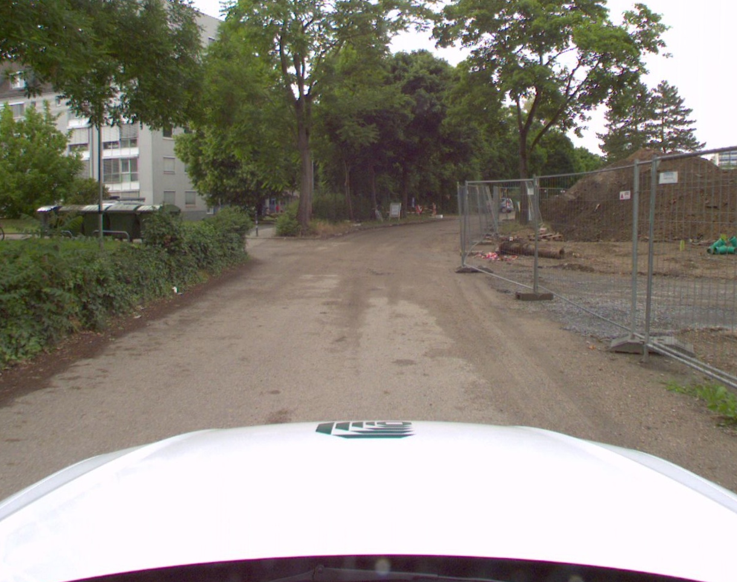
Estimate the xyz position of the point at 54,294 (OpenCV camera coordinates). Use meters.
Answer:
(-3.44, 0.03, 6.41)

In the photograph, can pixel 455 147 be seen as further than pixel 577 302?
Yes

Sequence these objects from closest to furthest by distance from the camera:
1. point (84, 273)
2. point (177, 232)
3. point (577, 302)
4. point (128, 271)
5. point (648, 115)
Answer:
point (84, 273) → point (128, 271) → point (577, 302) → point (177, 232) → point (648, 115)

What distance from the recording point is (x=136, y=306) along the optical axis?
27.3 feet

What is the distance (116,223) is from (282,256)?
27.5ft

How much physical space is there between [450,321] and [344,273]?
5.14 m

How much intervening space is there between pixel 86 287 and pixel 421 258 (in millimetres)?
9792

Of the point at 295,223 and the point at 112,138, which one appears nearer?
the point at 295,223

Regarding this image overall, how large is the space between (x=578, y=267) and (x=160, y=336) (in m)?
9.79

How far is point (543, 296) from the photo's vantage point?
9843mm

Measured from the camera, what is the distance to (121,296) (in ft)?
26.1

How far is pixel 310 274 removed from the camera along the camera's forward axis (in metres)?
12.4

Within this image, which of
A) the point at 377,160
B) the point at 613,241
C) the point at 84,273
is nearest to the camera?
the point at 84,273

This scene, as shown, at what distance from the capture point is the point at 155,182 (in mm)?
50989

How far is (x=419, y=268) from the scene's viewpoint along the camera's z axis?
1327cm

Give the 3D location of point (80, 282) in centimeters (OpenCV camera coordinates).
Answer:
(-345, -11, 700)

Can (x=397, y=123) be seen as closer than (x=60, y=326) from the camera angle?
No

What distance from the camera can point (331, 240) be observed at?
2174cm

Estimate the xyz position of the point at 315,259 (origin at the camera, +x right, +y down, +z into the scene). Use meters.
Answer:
(-1.41, -0.85, 15.42)

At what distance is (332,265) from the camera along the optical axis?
13.9m

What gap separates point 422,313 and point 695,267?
7.56 meters

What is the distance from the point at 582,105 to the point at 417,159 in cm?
1557

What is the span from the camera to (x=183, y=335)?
6856mm
